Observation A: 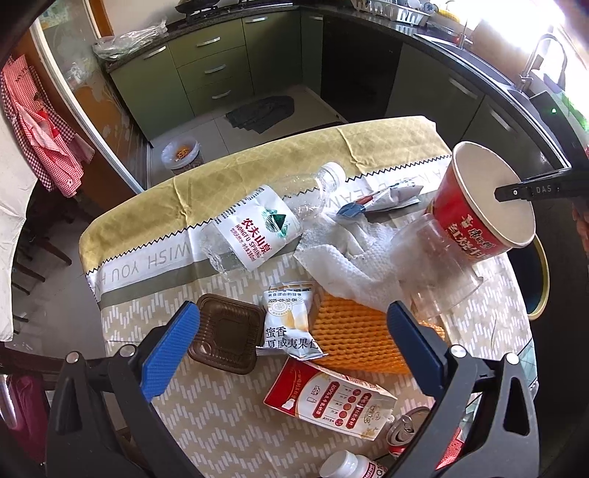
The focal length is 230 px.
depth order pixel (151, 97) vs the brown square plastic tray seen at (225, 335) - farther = pixel (151, 97)
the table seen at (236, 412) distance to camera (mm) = 182
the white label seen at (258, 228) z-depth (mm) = 206
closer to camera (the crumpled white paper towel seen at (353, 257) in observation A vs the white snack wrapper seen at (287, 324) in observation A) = white snack wrapper
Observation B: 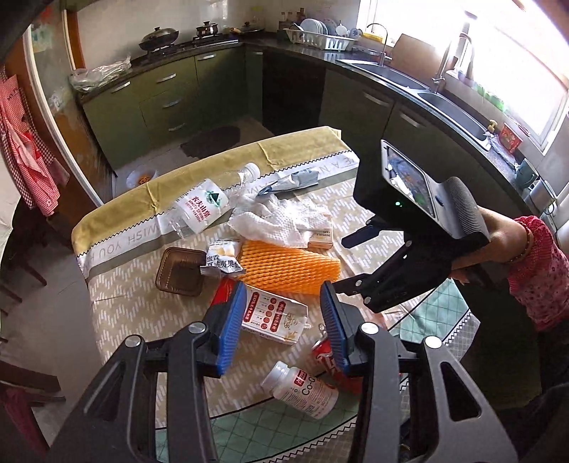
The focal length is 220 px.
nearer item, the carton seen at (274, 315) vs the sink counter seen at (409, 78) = carton
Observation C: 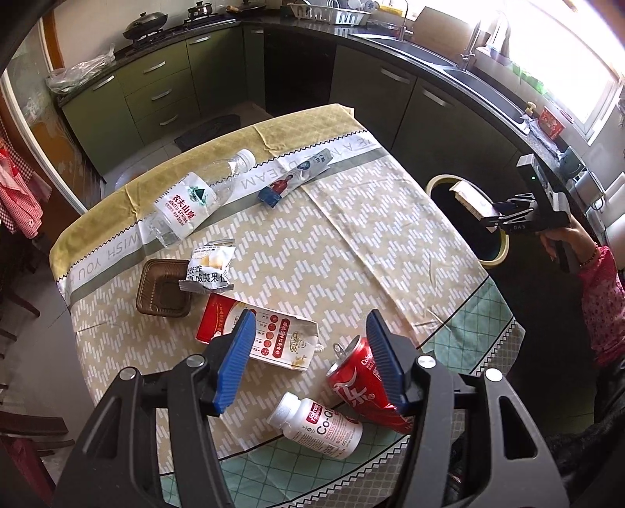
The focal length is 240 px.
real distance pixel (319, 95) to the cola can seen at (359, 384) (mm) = 1219
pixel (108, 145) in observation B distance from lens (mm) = 1153
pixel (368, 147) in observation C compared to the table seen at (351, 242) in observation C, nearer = table seen at (351, 242) in observation C
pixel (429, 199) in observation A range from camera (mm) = 276
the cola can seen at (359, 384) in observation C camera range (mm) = 180
